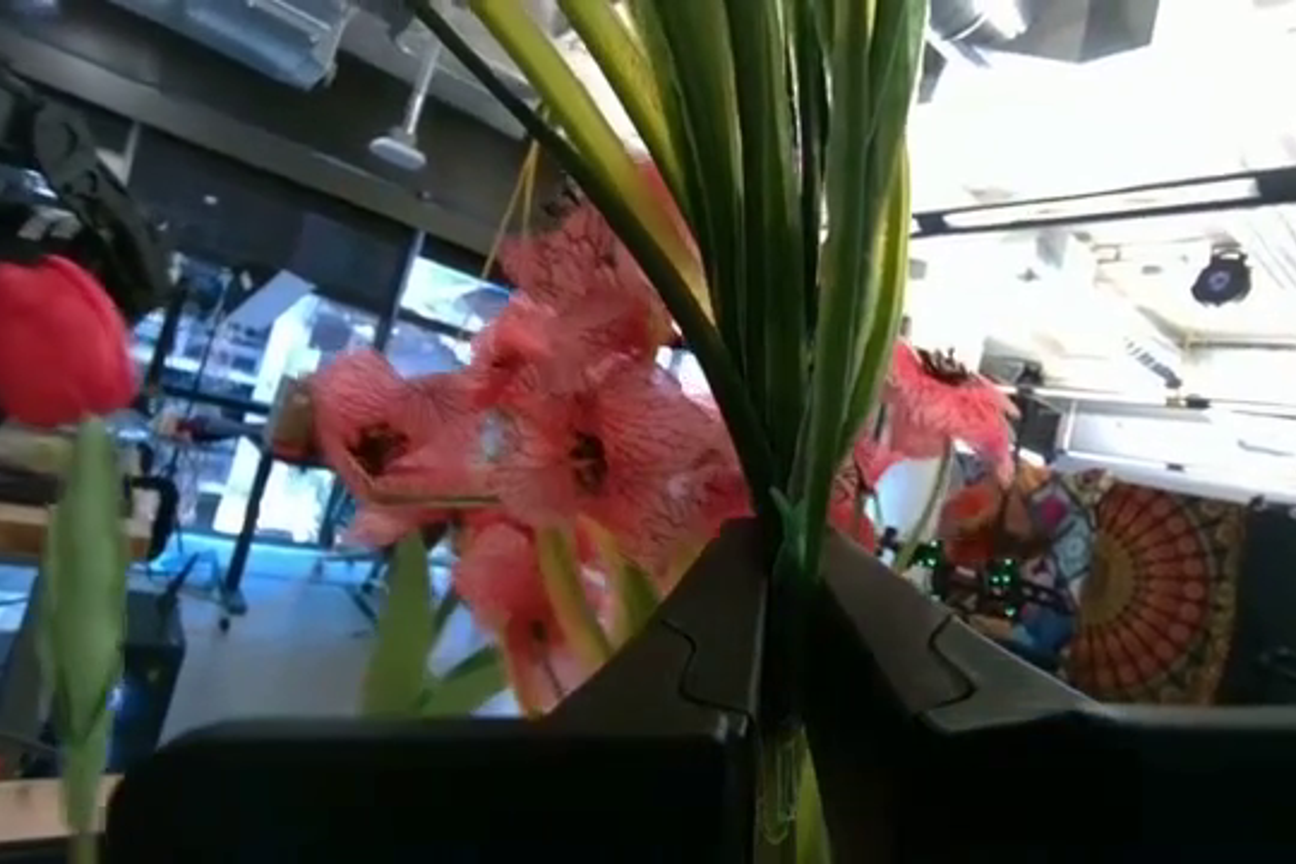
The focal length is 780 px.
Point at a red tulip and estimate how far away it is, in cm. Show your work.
Pixel: (51, 332)
Edge pixels: (39, 260), (64, 423)
Size in the image = sqrt((64 - 39)^2 + (423 - 260)^2) = 165 px
Real size: about 4.8 cm
Depth = focal length * real size / size in the image = 780 * 4.8 / 165 = 22.7 cm
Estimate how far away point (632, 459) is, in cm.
13.0
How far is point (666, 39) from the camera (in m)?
0.096
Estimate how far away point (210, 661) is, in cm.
289.2
